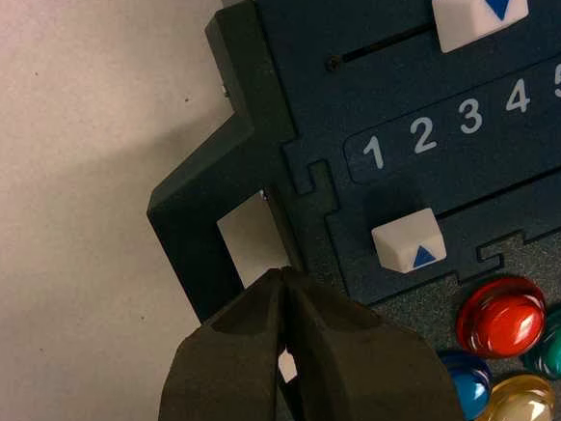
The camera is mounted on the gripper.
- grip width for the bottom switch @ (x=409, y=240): 1.8 centimetres
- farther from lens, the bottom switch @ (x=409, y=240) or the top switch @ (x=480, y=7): the bottom switch
